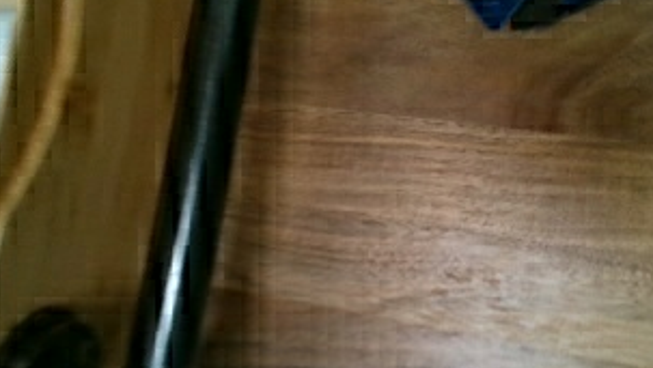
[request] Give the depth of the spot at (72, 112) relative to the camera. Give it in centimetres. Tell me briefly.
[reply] The estimated depth of the spot at (72, 112) from the camera is 24.8cm.
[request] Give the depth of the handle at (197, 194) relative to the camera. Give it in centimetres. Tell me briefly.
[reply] The estimated depth of the handle at (197, 194) from the camera is 23.5cm.
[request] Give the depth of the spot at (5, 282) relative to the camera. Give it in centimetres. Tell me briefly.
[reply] The estimated depth of the spot at (5, 282) from the camera is 22.7cm.
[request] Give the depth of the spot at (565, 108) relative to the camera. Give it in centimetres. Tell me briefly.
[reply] The estimated depth of the spot at (565, 108) from the camera is 27.0cm.
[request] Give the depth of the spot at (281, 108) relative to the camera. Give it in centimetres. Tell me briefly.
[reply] The estimated depth of the spot at (281, 108) from the camera is 30.6cm.
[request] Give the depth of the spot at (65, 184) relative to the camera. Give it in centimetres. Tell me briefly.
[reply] The estimated depth of the spot at (65, 184) from the camera is 24.9cm.
